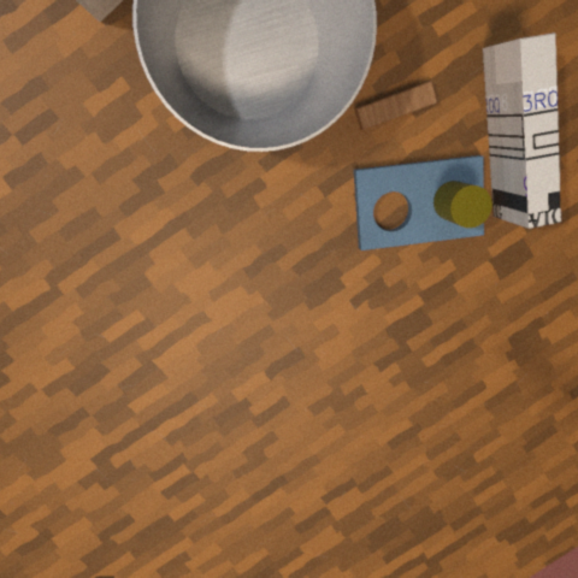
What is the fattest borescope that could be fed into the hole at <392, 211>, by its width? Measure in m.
Approx. 0.03 m
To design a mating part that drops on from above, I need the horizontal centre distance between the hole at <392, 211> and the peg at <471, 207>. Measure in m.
Approx. 0.04 m
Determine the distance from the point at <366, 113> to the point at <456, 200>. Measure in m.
Approx. 0.08 m
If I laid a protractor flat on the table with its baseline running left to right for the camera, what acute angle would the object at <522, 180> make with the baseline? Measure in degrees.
Approx. 81 deg
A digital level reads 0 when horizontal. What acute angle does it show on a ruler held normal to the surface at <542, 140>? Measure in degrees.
Approx. 90 deg
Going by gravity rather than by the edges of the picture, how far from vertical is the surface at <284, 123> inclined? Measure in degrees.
Approx. 18 deg
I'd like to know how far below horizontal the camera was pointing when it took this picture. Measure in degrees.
Approx. 73 deg
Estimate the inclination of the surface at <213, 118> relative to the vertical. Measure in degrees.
Approx. 20 deg
